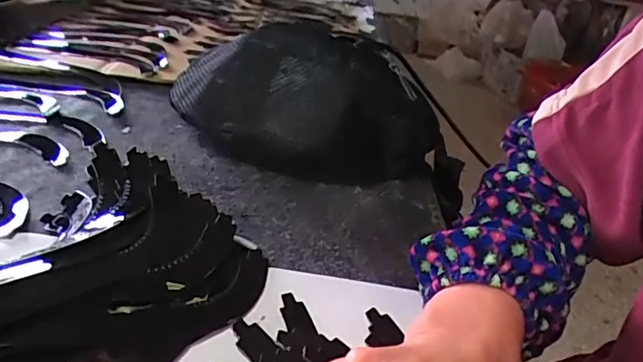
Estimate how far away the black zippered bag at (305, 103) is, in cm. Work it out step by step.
Opposite edges: (189, 64), (437, 146)
Actual size ≈ 23.8 cm
Size in the image = √((437 − 189)² + (146 − 64)²) = 261 px
Focal length ≈ 500 px
Distance from the camera = focal length × actual size ÷ size in the image = 500 × 23.8 ÷ 261 = 45.6 cm
